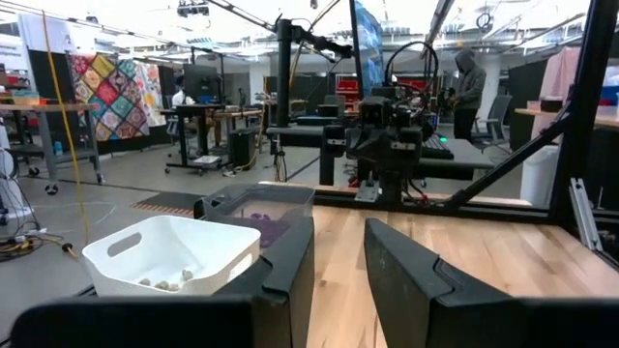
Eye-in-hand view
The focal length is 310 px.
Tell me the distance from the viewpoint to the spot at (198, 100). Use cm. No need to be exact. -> 445 cm.
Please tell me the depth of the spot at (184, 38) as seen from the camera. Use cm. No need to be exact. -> 549 cm.
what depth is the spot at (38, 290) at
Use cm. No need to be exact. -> 183 cm.
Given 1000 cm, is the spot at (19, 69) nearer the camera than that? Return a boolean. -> True
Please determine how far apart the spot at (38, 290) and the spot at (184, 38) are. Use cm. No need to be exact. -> 485 cm.
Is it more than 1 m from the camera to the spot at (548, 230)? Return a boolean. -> False
